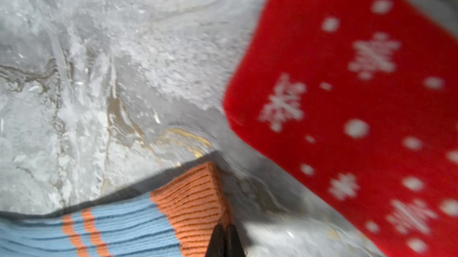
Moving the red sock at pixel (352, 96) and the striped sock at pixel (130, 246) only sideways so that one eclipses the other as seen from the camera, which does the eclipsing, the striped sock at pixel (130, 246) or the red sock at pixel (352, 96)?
the red sock
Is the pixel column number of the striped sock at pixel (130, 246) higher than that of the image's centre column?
no
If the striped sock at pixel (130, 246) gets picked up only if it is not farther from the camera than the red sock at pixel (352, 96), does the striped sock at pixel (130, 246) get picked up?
no
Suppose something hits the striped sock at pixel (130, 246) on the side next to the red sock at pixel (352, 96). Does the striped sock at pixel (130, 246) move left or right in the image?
left
